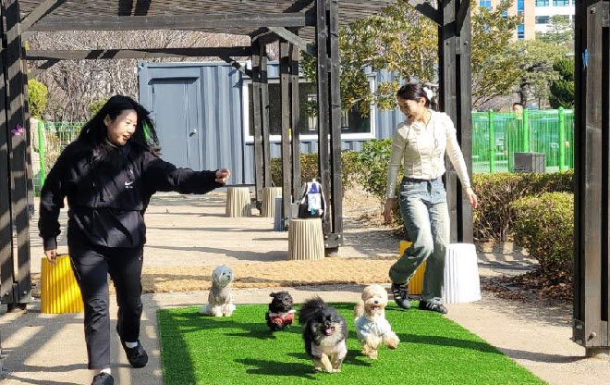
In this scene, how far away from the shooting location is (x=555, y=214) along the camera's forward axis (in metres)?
9.81

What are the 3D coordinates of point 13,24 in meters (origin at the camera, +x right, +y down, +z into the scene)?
(-2.75, -1.58, 9.66)

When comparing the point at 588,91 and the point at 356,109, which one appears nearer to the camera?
the point at 588,91

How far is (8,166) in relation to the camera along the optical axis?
959 cm

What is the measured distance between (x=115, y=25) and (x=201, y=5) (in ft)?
13.2

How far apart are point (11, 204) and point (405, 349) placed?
4278 mm

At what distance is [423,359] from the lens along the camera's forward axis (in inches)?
271

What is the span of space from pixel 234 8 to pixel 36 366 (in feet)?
34.4

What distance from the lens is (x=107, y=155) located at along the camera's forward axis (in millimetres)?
6238

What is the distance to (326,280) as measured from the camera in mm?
10672

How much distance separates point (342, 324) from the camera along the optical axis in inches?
250

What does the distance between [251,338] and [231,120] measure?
21319mm

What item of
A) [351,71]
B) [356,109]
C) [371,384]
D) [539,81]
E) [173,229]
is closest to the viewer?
[371,384]

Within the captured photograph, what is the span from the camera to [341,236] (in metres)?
13.4

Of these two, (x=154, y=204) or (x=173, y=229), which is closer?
(x=173, y=229)

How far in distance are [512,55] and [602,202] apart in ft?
79.1

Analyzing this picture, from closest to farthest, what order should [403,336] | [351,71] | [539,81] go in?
1. [403,336]
2. [351,71]
3. [539,81]

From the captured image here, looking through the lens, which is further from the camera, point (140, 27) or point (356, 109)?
point (356, 109)

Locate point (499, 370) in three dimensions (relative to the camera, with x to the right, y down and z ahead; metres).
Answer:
(1.25, 1.14, 6.55)

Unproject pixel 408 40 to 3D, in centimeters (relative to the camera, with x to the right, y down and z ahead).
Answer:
(223, -329, 2214)

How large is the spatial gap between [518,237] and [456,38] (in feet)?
7.01

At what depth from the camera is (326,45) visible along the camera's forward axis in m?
13.2

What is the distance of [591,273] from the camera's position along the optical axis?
670cm
